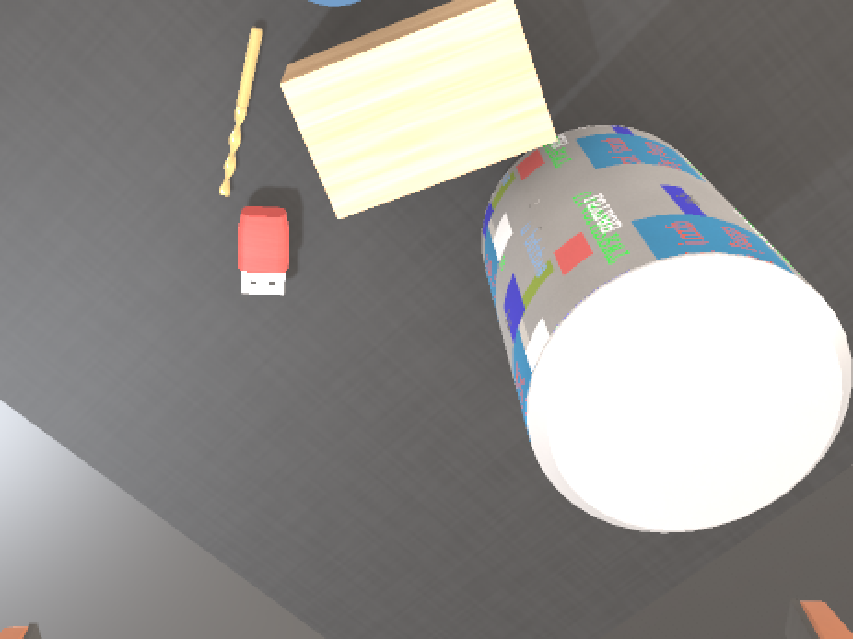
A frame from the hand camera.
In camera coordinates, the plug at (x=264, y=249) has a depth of 30.1 cm.
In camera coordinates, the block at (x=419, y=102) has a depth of 26.7 cm.
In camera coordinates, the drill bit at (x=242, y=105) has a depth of 28.9 cm.
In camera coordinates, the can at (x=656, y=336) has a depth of 20.4 cm.
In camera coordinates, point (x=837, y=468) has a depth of 35.5 cm.
